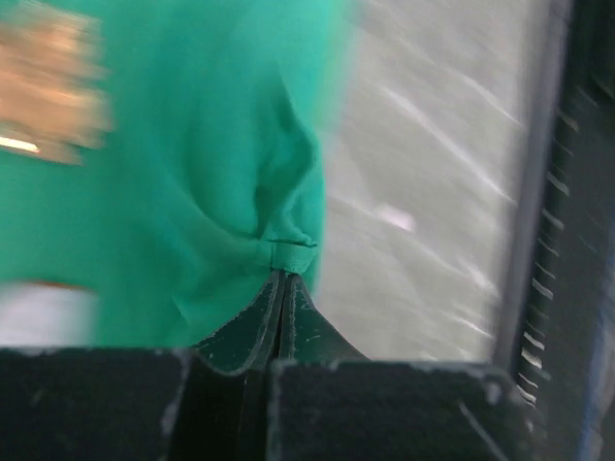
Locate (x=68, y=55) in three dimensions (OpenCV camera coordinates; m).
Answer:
(-0.075, -0.055, 0.126)

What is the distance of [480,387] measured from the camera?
0.032 meters

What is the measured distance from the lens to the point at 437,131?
0.640 feet

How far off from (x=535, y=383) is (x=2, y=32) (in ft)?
0.971

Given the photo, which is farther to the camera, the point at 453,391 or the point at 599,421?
the point at 599,421

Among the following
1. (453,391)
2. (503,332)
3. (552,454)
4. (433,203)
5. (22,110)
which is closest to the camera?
(453,391)

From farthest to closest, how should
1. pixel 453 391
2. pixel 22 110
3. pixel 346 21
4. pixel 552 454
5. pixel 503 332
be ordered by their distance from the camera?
pixel 552 454 > pixel 503 332 > pixel 346 21 > pixel 22 110 > pixel 453 391

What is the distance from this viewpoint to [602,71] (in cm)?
23.9

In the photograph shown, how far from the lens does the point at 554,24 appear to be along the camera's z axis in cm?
22.9

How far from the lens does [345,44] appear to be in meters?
0.171

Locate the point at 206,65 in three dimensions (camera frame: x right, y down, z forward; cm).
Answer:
(-3.6, -5.9, 14.5)

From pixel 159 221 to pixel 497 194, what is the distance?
17.1cm

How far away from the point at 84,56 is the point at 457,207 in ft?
0.562

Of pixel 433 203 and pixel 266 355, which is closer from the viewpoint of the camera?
pixel 266 355

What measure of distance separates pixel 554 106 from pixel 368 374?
0.842 ft

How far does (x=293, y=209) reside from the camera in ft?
0.526

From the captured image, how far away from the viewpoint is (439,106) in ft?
0.639

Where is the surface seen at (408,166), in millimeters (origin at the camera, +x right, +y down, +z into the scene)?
(47, -30, 189)

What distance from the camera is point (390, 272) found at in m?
0.188

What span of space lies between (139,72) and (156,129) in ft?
0.063

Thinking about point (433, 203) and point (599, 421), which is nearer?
point (433, 203)

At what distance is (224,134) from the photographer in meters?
0.149

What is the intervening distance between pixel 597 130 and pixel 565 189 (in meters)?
0.044
